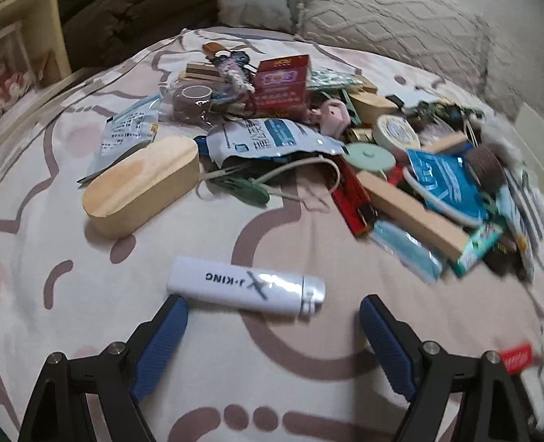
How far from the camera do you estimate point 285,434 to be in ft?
0.241

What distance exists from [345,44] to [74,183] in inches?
30.02

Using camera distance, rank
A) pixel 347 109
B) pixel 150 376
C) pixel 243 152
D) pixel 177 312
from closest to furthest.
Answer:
pixel 150 376 → pixel 177 312 → pixel 243 152 → pixel 347 109

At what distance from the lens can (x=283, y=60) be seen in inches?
8.40

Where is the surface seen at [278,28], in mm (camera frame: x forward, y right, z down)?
(653, 24, -673)

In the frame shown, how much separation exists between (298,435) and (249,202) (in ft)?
0.433

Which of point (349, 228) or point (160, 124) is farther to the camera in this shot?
point (160, 124)

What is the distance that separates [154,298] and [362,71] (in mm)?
466

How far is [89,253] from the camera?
0.114m

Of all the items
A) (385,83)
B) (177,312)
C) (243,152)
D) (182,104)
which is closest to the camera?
(177,312)

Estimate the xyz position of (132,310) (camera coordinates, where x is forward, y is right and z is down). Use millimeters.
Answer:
(101, -70, 44)

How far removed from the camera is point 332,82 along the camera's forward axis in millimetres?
217

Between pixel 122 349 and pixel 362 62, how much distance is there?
521 millimetres

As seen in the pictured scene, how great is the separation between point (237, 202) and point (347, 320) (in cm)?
9.5

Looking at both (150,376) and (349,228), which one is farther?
(349,228)

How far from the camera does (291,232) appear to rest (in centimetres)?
14.0

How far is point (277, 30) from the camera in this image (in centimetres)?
66.1

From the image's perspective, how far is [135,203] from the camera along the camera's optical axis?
12.1cm

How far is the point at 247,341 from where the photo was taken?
0.100 metres

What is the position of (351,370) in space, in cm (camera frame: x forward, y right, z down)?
(9.3, 3.7, 6.9)

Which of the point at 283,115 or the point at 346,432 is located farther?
the point at 283,115

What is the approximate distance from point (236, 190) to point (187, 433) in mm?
141

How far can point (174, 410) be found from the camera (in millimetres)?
75
